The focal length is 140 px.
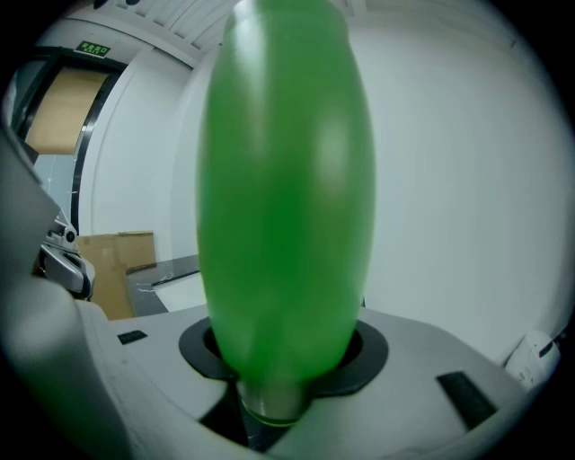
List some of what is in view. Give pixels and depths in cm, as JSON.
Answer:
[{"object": "bottle", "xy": [282, 207], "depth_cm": 3.1}]

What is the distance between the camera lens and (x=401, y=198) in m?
0.368

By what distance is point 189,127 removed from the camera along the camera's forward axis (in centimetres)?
68.2

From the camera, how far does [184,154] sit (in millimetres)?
704

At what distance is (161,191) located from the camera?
73.1cm

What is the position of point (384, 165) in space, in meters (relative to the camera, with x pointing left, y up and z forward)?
(-0.343, 0.218, 0.382)

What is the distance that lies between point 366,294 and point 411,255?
0.209 m

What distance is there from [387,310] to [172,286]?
84.3 cm

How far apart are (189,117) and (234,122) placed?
3.829 feet

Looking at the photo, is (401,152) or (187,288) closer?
(401,152)

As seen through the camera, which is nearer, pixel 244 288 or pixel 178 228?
pixel 244 288

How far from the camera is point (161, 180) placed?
0.730 metres

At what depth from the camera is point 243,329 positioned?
0.111ft

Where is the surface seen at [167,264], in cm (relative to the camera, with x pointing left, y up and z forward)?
(65.0, -19.6, 60.5)

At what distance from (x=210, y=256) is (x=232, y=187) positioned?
21 millimetres

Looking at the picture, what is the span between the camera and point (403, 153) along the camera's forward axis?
0.346m

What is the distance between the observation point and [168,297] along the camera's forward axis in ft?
1.162

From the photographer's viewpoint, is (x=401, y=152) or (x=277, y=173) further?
(x=401, y=152)
